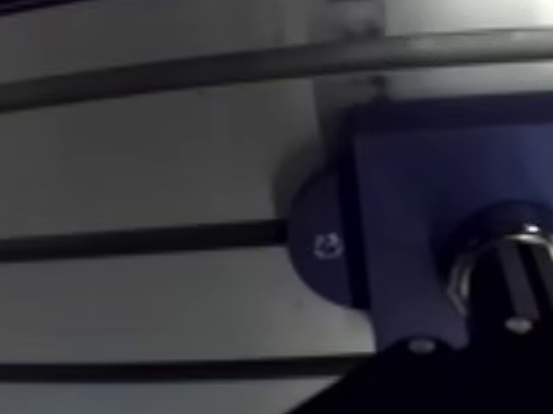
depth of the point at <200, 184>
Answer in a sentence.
It's roughly 21.5 cm from the lens.
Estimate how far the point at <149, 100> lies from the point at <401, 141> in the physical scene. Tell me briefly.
Straight line: 7.2 cm.
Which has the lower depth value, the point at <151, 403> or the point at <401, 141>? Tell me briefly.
Should be the point at <401, 141>.
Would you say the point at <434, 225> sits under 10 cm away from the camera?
no
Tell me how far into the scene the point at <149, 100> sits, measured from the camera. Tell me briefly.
Depth: 20.5 cm.
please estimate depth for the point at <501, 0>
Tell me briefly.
Roughly 18.0 cm.
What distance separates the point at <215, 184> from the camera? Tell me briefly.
21.4 cm.
